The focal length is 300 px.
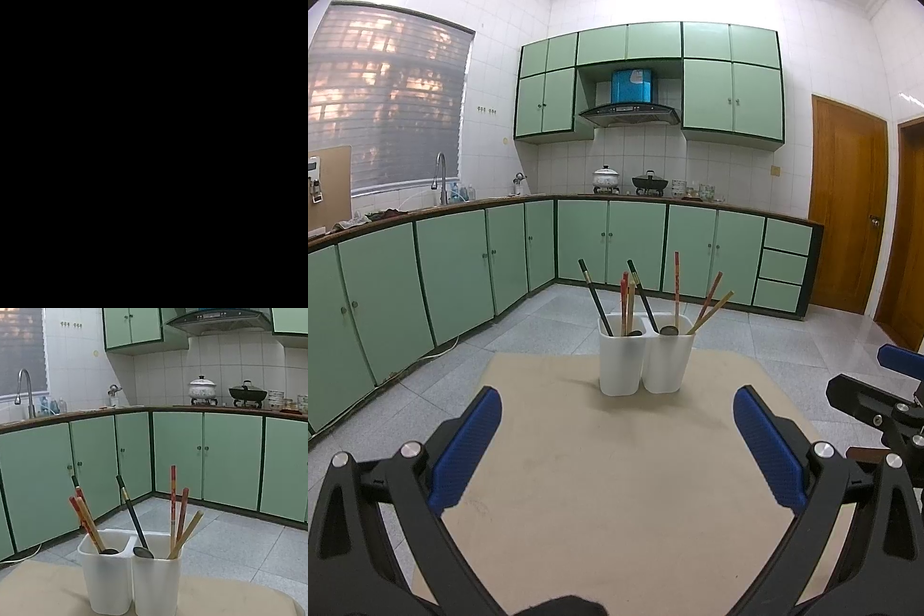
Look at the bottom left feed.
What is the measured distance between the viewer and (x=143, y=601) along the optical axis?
41.2cm

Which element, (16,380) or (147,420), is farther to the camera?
(147,420)

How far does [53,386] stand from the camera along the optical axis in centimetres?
232.9

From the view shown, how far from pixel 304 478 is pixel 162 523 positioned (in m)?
1.053

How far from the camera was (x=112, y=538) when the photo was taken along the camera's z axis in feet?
1.510

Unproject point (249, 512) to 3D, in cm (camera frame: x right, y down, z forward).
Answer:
(72.1, 34.9, 216.5)

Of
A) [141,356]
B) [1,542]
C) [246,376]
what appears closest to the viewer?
[1,542]

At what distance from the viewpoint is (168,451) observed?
8.159ft

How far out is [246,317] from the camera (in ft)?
6.517

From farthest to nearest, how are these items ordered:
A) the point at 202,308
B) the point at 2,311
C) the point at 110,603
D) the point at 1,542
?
the point at 202,308, the point at 2,311, the point at 1,542, the point at 110,603

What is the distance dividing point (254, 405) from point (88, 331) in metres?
1.581

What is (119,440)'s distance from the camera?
7.262ft

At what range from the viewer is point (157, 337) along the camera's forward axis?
242.7 centimetres

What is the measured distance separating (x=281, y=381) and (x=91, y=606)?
2.432 m

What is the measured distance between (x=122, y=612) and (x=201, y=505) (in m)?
2.017

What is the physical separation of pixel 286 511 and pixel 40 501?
164.3 cm

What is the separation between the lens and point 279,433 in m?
1.930

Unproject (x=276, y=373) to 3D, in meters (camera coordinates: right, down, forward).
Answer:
(1.031, -0.805, 2.353)

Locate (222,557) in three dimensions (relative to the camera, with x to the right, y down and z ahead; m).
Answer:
(0.386, 0.515, 1.579)

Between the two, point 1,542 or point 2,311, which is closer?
point 1,542

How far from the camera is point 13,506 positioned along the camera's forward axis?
4.954 ft

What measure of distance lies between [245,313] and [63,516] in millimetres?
1918
